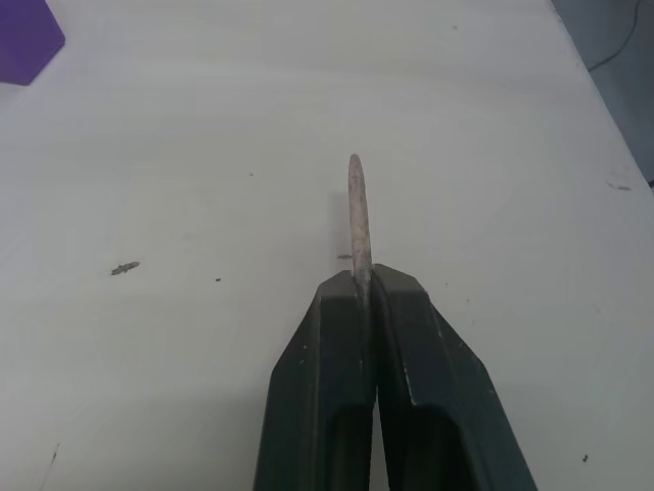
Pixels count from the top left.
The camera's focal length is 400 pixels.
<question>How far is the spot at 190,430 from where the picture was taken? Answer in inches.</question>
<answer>3.4</answer>
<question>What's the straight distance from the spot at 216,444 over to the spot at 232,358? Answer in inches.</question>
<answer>0.7</answer>
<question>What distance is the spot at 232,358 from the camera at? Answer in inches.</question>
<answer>3.7</answer>
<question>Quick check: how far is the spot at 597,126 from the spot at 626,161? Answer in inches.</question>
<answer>0.7</answer>
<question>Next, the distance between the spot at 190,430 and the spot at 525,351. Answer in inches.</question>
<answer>3.2</answer>
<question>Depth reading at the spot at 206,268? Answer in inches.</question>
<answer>4.2</answer>
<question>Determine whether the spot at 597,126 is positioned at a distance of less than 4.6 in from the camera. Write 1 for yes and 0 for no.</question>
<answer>0</answer>
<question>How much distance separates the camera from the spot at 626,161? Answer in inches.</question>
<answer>5.4</answer>
